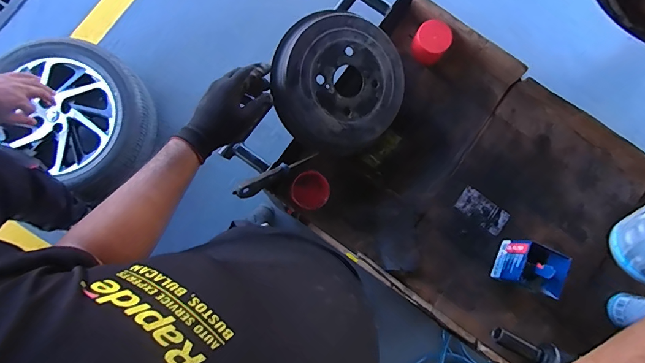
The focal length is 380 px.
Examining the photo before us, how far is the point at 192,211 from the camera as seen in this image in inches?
51.86

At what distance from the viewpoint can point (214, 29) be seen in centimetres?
162.5

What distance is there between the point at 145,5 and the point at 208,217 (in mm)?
977

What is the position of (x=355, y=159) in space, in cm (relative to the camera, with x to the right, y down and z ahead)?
(6.3, -4.2, 70.8)

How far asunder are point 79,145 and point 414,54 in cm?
123.4

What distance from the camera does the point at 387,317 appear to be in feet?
4.69

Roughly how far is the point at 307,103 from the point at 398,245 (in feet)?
0.99

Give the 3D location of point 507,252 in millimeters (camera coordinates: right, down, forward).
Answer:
(333, 127, 673)

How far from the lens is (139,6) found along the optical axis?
159.7 centimetres

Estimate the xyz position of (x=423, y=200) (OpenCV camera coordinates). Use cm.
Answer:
(19.1, 3.5, 70.6)

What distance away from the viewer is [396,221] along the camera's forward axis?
0.70 metres

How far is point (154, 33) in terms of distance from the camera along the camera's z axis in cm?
160.6

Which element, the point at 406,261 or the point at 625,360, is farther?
the point at 406,261

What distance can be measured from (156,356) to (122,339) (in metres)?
0.02

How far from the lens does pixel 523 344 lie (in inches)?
24.55

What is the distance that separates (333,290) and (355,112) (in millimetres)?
326

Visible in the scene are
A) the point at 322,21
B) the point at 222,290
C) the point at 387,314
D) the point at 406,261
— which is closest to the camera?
the point at 222,290

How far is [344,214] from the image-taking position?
692 millimetres

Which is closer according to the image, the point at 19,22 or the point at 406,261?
the point at 406,261

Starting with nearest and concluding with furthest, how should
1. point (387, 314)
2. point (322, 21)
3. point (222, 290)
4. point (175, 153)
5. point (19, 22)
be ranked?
point (222, 290)
point (175, 153)
point (322, 21)
point (387, 314)
point (19, 22)

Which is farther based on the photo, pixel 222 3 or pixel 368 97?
pixel 222 3

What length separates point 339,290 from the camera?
0.43 m

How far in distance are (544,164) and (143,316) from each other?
0.73m
